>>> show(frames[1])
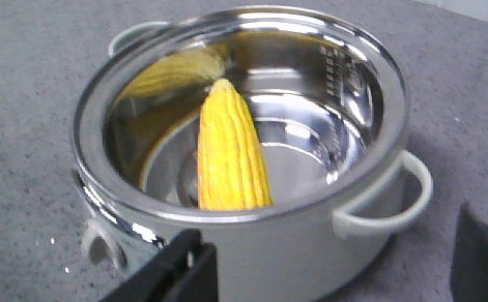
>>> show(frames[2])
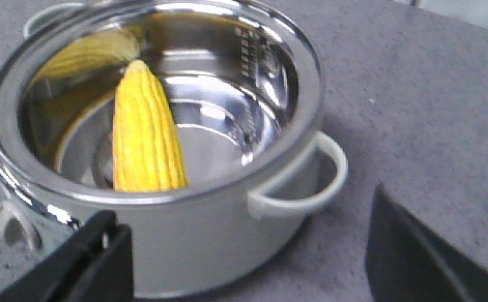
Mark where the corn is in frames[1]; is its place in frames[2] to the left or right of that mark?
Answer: Left
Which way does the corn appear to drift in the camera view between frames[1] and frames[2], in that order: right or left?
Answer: Left
